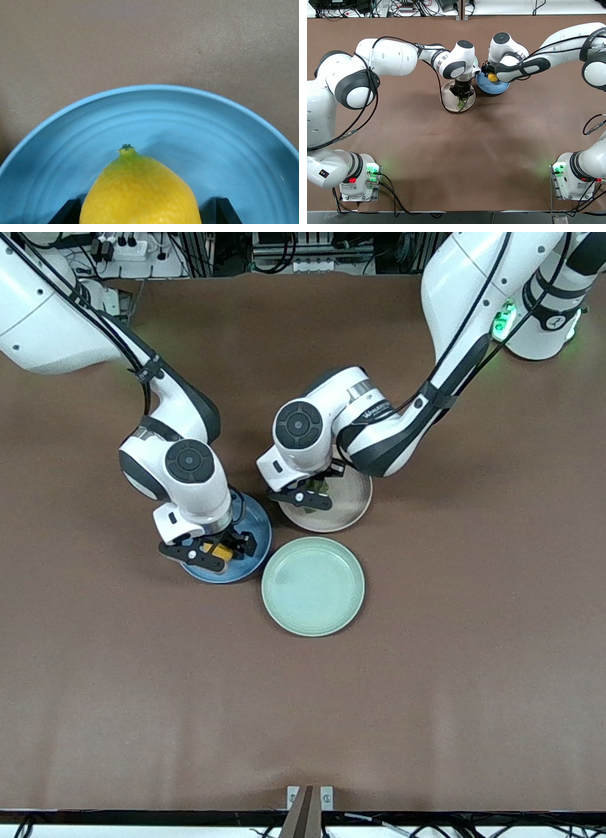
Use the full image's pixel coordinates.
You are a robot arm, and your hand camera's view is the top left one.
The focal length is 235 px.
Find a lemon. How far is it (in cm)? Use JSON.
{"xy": [142, 213], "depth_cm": 9.8}
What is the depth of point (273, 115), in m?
0.15
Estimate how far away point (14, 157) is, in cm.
12.1
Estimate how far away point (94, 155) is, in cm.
13.6
